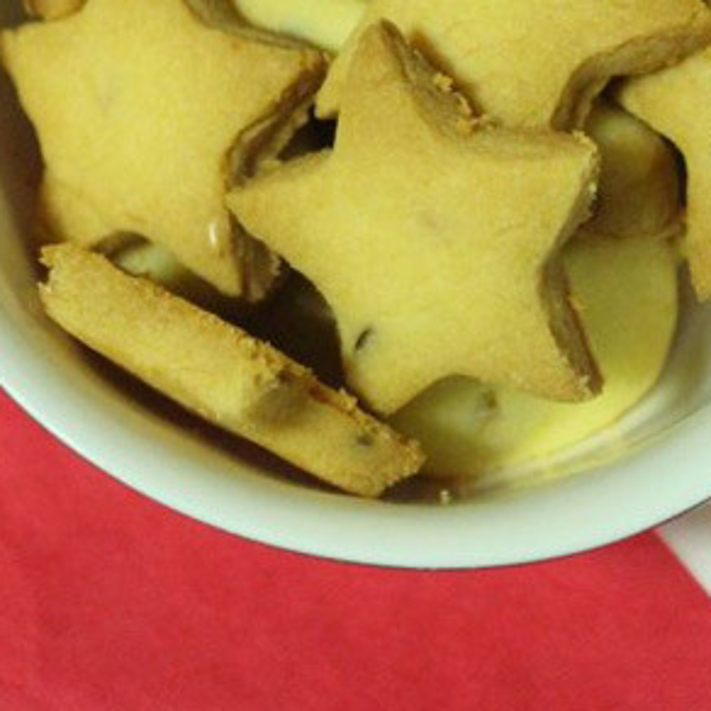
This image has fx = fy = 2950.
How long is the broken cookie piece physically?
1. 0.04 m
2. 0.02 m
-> 1
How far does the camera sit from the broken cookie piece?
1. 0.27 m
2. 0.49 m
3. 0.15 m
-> 1
